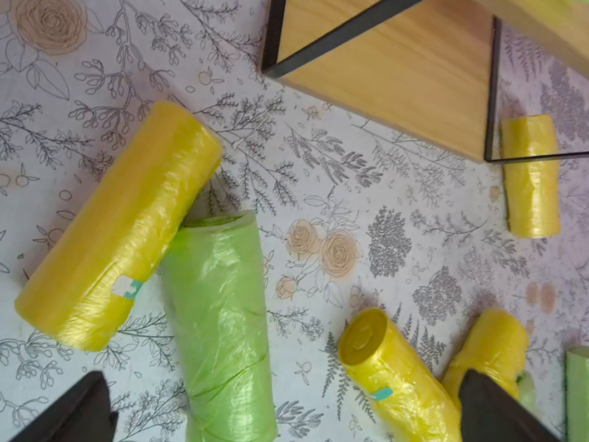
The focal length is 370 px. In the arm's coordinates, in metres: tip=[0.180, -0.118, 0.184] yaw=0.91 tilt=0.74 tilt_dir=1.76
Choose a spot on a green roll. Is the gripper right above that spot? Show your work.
Green roll: pixel (214, 261)
Where the gripper would land: (160, 276)
Gap right in the picture: about 0.025 m
Gap up in the picture: about 0.010 m
Picture right, in the arm's axes = (cos(yaw), sin(yaw)) = (cos(0.91), sin(0.91)) = (0.614, 0.790)
Picture up, in the arm's axes = (-sin(yaw), cos(yaw)) = (-0.790, 0.614)
Move = gap right * picture right + gap up * picture up = 0.025 * (0.614, 0.790) + 0.010 * (-0.790, 0.614) = (0.007, 0.026) m
New position = tip + move = (0.180, -0.118) + (0.007, 0.026) = (0.187, -0.092) m
Length of the move = sqrt(0.007^2 + 0.026^2) = 0.027 m
Lined up (within 0.02 m)? 0.027 >= 0.02, so no
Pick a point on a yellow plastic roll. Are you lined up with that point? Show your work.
Yellow plastic roll: pixel (77, 296)
Where the gripper would land: (160, 276)
Gap right in the picture: about -0.045 m
Gap up in the picture: about -0.001 m
Picture right, in the arm's axes = (cos(yaw), sin(yaw)) = (cos(0.91), sin(0.91)) = (0.614, 0.790)
Picture up, in the arm's axes = (-sin(yaw), cos(yaw)) = (-0.790, 0.614)
Move = gap right * picture right + gap up * picture up = -0.045 * (0.614, 0.790) + (-0.001) * (-0.790, 0.614) = (-0.027, -0.036) m
New position = tip + move = (0.180, -0.118) + (-0.027, -0.036) = (0.153, -0.154) m
Length of the move = sqrt((-0.027)^2 + (-0.036)^2) = 0.045 m
Lined up (within 0.02 m)? 0.045 >= 0.02, so no
